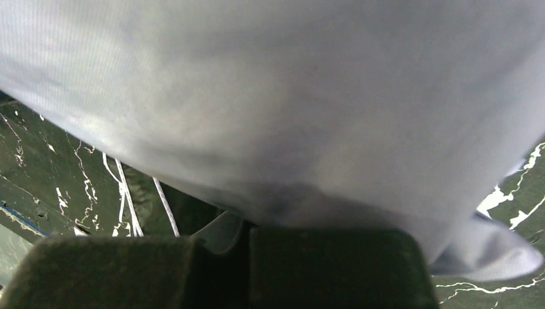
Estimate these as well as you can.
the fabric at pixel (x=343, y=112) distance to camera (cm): 9.3
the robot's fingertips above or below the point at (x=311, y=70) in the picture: below
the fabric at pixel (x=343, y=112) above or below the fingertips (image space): above
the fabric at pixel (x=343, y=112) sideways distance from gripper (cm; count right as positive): +3.1
